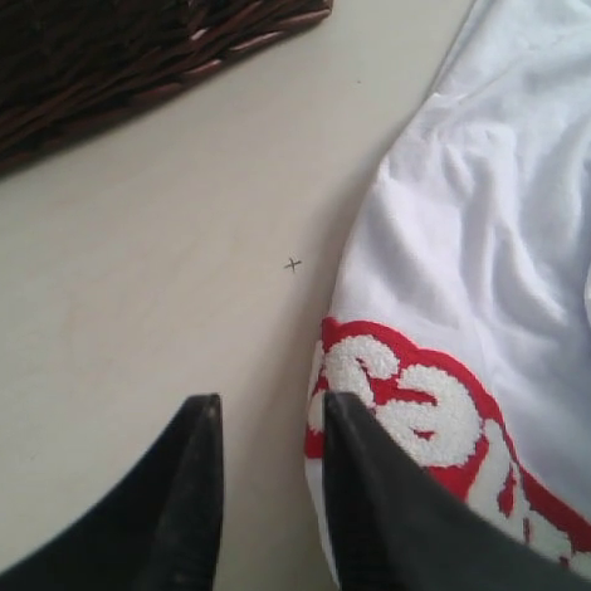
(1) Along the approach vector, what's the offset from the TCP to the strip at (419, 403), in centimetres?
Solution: 10.0cm along the approach axis.
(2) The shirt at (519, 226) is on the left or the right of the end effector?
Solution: Looks like right.
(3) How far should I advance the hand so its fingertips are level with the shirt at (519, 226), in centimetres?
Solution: Close to 19.1cm.
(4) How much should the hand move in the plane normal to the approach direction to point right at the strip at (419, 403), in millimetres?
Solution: Move 56mm to the right and 55mm down.
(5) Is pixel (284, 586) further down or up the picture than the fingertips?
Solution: Pixel (284, 586) is further down in the picture.
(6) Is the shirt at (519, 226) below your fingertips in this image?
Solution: No.
